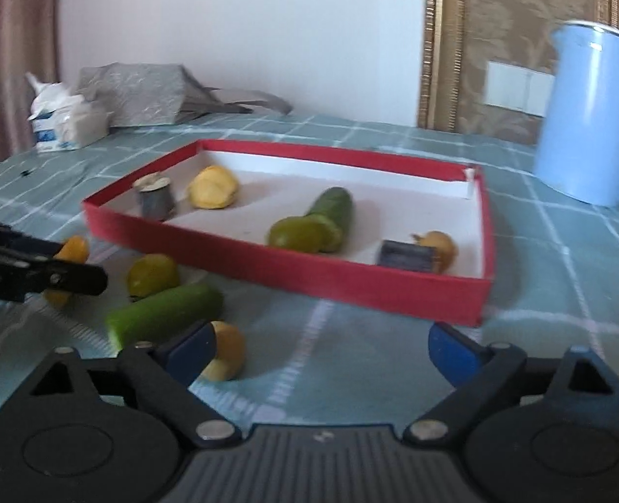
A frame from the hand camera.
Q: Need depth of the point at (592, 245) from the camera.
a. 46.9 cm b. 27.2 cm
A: b
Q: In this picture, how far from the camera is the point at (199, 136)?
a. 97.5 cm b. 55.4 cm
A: b
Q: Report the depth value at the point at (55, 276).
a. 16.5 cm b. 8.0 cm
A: a
